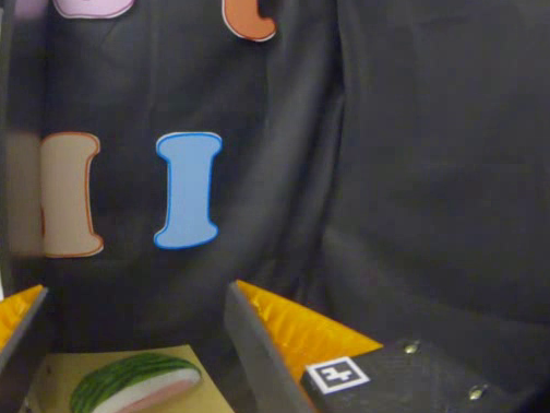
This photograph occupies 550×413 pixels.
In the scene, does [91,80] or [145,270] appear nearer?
[91,80]

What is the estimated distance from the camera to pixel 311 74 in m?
0.89

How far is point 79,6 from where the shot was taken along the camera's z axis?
54.0 cm

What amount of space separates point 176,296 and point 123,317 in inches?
5.88

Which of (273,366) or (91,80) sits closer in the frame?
(273,366)

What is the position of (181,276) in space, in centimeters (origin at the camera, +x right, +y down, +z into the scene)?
(-22.4, 20.7, 85.7)

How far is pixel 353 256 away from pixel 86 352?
2.533 feet

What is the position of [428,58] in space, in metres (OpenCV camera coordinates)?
(0.412, -0.361, 0.741)

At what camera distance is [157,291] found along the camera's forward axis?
0.83m

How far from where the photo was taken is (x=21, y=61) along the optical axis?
316 millimetres

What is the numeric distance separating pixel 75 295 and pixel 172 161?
0.44 m

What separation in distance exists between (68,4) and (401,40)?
32.22 inches

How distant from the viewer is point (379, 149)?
2.908ft

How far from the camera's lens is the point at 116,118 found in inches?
25.93

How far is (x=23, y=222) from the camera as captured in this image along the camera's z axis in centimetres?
39.1

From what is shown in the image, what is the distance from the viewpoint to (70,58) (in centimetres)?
56.7

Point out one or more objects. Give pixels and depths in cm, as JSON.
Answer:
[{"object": "watermelon slice toy", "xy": [133, 387], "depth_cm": 65.1}]

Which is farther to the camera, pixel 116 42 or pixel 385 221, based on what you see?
pixel 385 221
